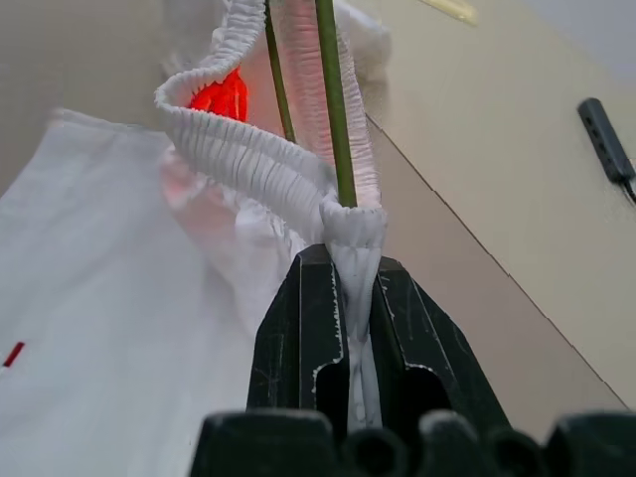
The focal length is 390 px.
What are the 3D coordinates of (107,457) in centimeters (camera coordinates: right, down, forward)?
(-10.4, 11.2, 19.4)

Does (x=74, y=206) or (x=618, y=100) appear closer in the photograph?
(x=74, y=206)

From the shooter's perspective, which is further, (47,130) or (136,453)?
(47,130)

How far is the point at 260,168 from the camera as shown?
0.105m

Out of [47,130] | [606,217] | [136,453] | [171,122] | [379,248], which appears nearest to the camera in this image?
[379,248]

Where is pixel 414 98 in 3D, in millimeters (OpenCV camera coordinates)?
(108, -146, 421)

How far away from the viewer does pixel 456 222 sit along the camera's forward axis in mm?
345

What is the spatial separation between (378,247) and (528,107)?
0.499m

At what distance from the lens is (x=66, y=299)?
0.754 ft

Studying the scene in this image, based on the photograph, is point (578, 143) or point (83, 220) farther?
point (578, 143)

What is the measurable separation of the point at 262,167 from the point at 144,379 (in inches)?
6.72

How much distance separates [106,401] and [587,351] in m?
0.352

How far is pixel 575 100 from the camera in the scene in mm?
517

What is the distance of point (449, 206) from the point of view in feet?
1.153

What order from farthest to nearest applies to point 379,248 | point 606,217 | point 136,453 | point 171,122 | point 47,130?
point 606,217 → point 47,130 → point 136,453 → point 171,122 → point 379,248

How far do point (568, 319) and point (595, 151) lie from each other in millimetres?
249

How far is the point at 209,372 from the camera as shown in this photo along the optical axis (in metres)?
0.227

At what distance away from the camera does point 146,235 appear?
0.866 feet

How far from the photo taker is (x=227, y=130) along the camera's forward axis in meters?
0.104

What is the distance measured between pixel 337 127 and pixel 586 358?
1.103 feet

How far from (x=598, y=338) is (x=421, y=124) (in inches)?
9.81

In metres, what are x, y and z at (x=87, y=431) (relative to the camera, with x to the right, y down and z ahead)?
(-0.116, 0.101, 0.198)

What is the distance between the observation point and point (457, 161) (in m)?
0.388
